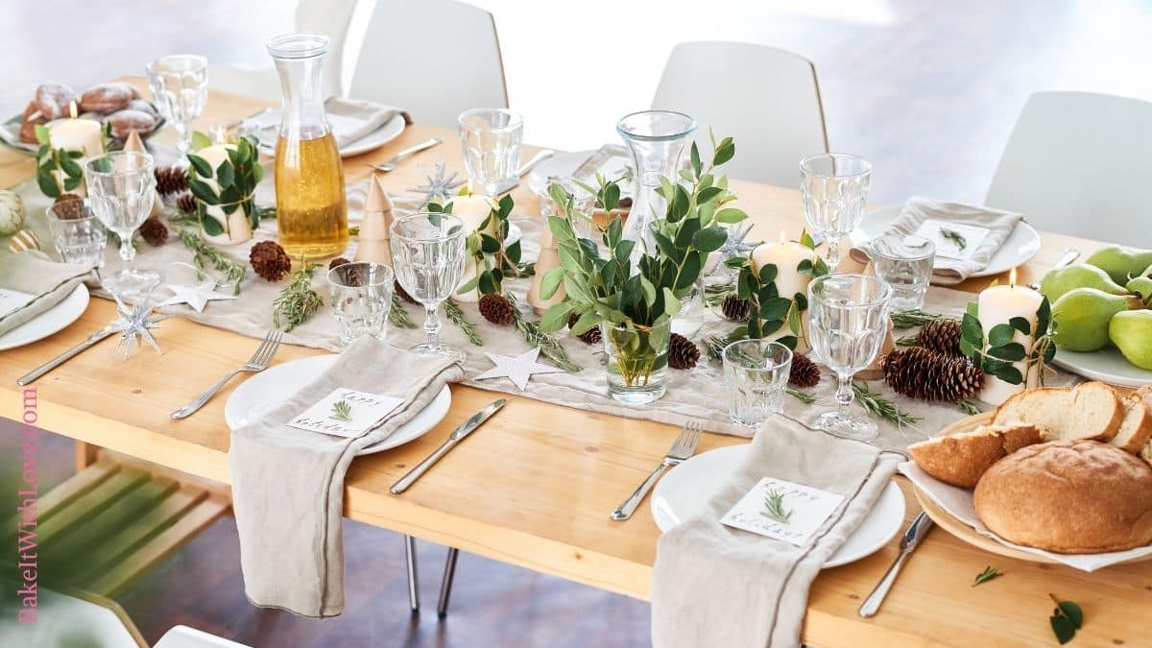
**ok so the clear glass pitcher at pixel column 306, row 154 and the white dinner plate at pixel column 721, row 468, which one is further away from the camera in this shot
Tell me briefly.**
The clear glass pitcher is further away.

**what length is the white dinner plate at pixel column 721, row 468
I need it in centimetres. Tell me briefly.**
It comes to about 23 centimetres.

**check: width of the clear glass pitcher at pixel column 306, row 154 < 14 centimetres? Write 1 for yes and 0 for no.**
1

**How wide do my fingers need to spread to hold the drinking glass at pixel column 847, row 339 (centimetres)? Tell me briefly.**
Close to 7 centimetres.

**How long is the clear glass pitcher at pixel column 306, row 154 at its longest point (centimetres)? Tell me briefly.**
28 centimetres.

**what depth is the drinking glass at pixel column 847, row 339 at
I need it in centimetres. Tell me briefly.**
Its depth is about 190 centimetres.

